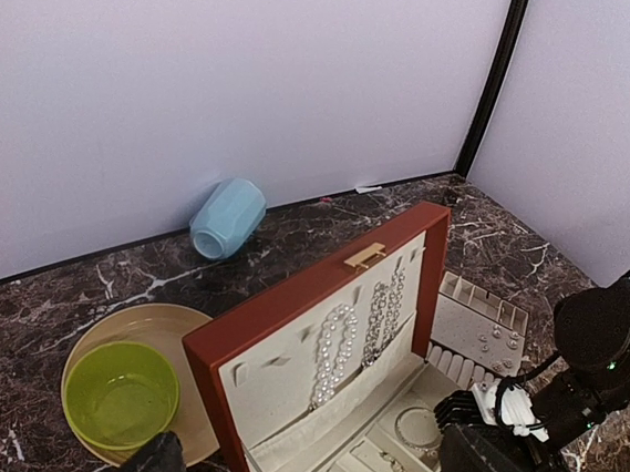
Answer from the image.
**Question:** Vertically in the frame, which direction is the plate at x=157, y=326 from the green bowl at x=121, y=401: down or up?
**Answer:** up

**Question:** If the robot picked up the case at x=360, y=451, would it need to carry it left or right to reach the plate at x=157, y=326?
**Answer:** left

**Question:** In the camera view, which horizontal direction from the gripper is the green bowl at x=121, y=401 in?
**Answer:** left

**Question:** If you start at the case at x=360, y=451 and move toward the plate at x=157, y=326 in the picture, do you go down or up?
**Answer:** up

